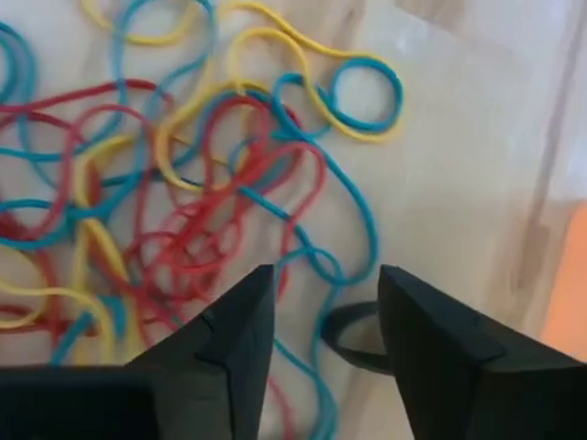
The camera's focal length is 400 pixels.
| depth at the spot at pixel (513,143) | 17.3 cm. |
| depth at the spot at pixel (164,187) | 14.3 cm. |
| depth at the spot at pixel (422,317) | 8.0 cm. |
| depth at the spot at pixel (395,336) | 9.4 cm. |
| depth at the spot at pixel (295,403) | 14.5 cm. |
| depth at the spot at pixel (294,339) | 14.7 cm. |
